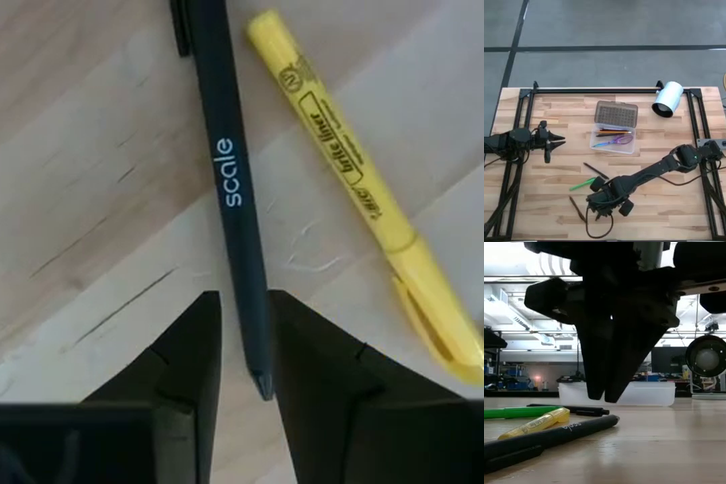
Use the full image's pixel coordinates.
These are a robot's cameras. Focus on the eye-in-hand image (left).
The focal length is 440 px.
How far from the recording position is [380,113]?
128mm

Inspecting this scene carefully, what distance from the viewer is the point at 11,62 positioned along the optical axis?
4.15 inches

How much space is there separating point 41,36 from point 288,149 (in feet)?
0.23

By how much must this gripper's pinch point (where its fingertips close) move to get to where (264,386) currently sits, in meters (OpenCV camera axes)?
(0.003, 0.026, 0.026)

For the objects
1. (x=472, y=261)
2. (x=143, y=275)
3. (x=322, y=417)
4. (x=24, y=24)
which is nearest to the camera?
(x=322, y=417)

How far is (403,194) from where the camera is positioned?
0.446 feet

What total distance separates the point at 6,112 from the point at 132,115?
32mm

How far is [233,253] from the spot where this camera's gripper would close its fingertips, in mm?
21

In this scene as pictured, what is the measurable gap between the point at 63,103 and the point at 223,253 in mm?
59

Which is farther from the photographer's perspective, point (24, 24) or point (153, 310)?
point (153, 310)

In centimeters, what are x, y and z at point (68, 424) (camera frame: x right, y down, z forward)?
(-1.4, 1.5, 3.4)

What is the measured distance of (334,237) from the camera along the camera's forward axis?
5.31 inches

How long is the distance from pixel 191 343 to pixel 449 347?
101mm

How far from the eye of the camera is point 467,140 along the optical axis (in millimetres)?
136

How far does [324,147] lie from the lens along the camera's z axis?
0.12m

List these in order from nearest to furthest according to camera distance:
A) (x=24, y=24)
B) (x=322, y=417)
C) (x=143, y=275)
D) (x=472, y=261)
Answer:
(x=322, y=417)
(x=24, y=24)
(x=143, y=275)
(x=472, y=261)

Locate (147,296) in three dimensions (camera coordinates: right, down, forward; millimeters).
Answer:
(-28, 16, 128)

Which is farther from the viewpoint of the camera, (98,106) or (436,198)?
(436,198)

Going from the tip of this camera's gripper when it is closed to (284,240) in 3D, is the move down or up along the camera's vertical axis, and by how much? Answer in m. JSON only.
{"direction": "up", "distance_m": 0.019}

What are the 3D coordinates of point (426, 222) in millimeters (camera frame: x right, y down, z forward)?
(57, -6, 140)

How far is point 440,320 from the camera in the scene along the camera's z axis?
5.45 inches

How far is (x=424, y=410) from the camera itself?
45 mm

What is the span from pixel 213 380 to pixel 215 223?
0.182 feet

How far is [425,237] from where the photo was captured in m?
0.14

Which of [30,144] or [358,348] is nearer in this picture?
[358,348]

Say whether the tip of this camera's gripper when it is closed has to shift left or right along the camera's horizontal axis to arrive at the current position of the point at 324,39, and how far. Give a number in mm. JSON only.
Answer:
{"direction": "right", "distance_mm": 19}

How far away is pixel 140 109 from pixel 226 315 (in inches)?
2.55
